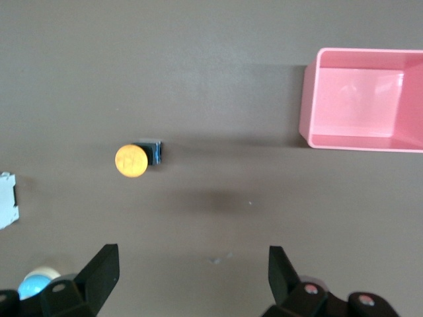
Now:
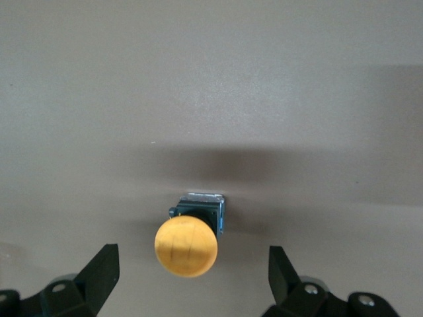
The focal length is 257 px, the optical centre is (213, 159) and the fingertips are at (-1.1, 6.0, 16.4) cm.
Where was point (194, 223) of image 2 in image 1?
[135, 148]
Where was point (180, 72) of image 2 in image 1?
[132, 65]
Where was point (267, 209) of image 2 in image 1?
[187, 149]
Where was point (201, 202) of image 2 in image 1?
[146, 143]
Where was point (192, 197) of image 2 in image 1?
[141, 142]
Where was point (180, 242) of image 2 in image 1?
[127, 157]
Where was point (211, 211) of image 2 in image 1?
[149, 146]
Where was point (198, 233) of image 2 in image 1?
[137, 152]
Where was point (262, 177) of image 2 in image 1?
[183, 130]
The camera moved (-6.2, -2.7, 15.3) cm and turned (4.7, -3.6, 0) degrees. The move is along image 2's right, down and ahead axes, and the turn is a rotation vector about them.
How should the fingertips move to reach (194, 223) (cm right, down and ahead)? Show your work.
Same point in image 1: (135, 148)
Lens distortion: small
With the camera's turn undone = (135, 148) rotated by (-4.7, 3.6, 0) degrees = (152, 169)
Parallax in y = 169 - 223 = -54 px
Pixels from centre = 169 - 159 = 10 px
Depth = (focal length × move down - pixels from centre × move ahead) / parallax = (257 × (-2.7) - 10 × 15.3) / (-54) = (-693.9 - 153) / (-54) = -846.9 / (-54) = 15.7 cm
Right of the camera = (x - centre x) × depth / focal length = (194 - 213) × 15.7 / 257 = -1.2 cm
Down from the camera = (y - centre y) × depth / focal length = (223 - 159) × 15.7 / 257 = 3.9 cm
From the fingertips = (right, down, depth) - fingertips = (-1.2, 3.9, 15.7) - (-1.1, 6.0, 16.4) = (-0.1, -2.1, -0.7) cm
Between the fingers? no
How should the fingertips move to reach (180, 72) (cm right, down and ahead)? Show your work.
Same point in image 1: (132, 65)
Lens distortion: small
With the camera's turn undone = (132, 65) rotated by (-4.7, 3.6, 0) degrees = (151, 90)
Parallax in x = 151 - 180 = -29 px
Pixels from centre = 151 - 213 = -62 px
Depth = (focal length × move right - pixels from centre × move ahead) / parallax = (257 × (-6.2) - (-62) × 15.3) / (-29) = (-1593.4 - (-948.6)) / (-29) = -644.8 / (-29) = 22.2 cm
Right of the camera = (x - centre x) × depth / focal length = (180 - 213) × 22.2 / 257 = -2.9 cm
Down from the camera = (y - centre y) × depth / focal length = (72 - 159) × 22.2 / 257 = -7.5 cm
From the fingertips = (right, down, depth) - fingertips = (-2.9, -7.5, 22.2) - (-1.1, 6.0, 16.4) = (-1.8, -13.5, 5.8) cm
Between the fingers? no
